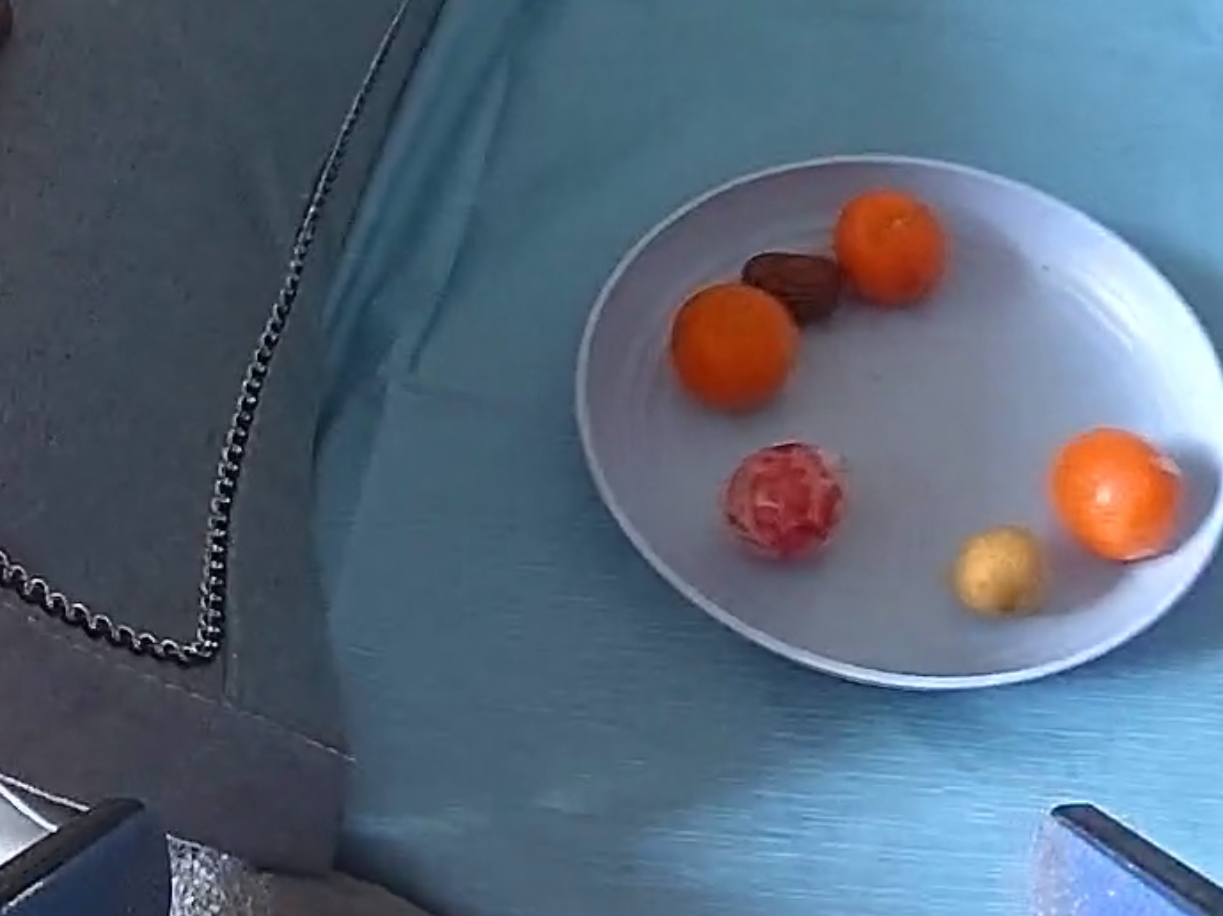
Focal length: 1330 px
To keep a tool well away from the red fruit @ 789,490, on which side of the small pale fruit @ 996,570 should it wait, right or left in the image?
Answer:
right
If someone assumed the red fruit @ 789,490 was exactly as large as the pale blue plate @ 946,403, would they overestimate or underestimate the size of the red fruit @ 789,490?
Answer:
overestimate
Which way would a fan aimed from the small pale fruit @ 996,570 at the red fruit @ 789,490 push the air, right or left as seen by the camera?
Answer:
left
